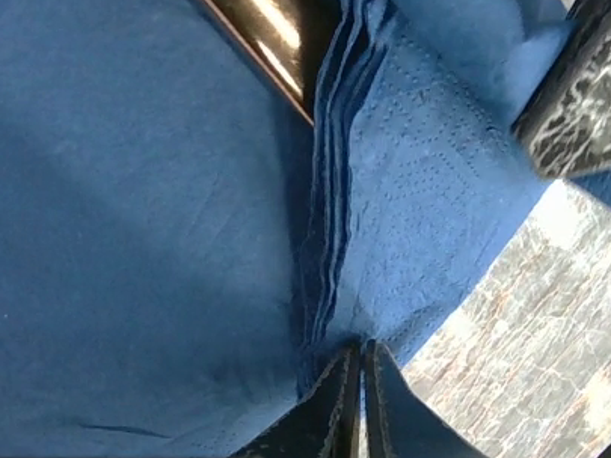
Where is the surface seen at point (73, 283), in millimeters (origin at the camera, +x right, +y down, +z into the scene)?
(-41, 10, 109)

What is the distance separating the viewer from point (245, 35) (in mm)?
103

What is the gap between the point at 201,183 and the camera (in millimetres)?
112

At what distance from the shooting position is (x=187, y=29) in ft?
0.327

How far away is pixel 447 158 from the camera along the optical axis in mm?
127

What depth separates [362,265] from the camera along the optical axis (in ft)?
0.431

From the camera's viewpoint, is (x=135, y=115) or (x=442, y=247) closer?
(x=135, y=115)

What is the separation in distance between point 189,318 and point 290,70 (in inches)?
2.09

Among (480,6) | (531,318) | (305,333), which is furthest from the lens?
(531,318)

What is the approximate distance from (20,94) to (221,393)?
0.244 ft

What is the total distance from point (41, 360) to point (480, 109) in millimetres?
99

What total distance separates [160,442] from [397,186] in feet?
0.251

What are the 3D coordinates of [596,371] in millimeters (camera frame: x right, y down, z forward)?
(116, 56, 221)

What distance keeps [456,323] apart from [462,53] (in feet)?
0.297

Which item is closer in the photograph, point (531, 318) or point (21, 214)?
point (21, 214)

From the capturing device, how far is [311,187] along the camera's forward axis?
12.3 centimetres

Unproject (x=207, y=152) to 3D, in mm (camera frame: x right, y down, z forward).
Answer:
(-17, -13, 110)

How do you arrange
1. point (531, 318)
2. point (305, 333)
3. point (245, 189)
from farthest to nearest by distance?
point (531, 318) → point (305, 333) → point (245, 189)

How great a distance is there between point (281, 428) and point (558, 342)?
0.466 feet

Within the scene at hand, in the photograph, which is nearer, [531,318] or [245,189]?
[245,189]

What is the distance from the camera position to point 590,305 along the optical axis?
197mm

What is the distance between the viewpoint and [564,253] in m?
0.175

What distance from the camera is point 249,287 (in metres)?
0.127
